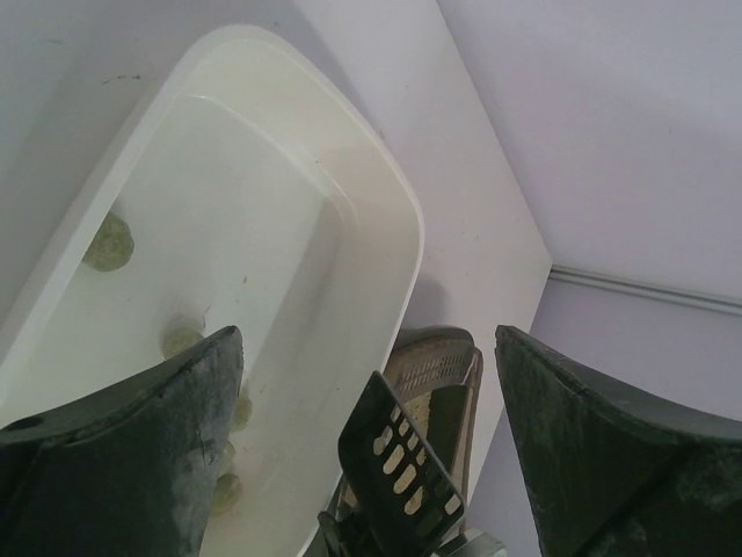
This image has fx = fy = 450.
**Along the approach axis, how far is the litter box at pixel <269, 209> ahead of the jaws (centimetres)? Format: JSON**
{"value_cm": 20}

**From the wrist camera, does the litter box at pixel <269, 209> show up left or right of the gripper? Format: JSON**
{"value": "left"}

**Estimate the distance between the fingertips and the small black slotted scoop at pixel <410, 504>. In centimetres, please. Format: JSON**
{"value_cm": 17}

